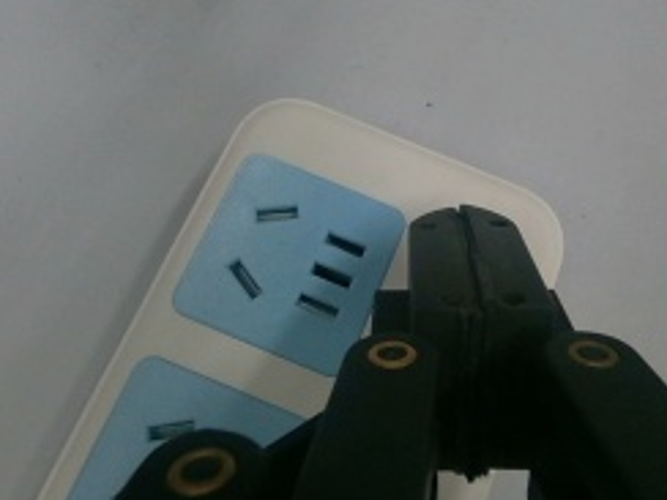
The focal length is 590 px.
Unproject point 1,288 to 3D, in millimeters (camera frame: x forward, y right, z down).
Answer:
(142, -74, 8)

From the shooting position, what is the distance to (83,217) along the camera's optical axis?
0.146 metres

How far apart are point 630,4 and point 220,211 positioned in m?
0.132

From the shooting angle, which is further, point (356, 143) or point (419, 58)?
point (419, 58)

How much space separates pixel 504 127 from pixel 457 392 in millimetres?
92

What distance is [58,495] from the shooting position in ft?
0.344

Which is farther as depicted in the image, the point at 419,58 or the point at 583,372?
the point at 419,58

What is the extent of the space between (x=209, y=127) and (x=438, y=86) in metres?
0.060

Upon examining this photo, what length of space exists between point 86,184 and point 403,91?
0.081 meters

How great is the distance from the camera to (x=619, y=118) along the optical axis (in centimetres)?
14.9

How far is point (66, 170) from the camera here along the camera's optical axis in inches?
5.87

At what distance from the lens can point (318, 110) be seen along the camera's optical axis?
0.396ft

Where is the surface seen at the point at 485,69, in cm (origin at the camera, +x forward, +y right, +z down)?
(15.4, 4.1, -4.9)

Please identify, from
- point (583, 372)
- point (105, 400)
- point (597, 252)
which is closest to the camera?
point (583, 372)

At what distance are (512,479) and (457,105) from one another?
9.1 cm

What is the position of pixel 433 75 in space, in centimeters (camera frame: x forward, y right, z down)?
(15.4, 2.7, -4.7)

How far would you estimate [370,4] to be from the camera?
160mm

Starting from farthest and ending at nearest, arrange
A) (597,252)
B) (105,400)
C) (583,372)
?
(597,252) > (105,400) > (583,372)

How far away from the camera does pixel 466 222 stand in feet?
0.331

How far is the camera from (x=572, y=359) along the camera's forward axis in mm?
67

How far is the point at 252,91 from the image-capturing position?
154 mm

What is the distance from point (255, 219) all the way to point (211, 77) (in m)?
0.058

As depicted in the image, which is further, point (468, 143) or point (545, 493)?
point (468, 143)
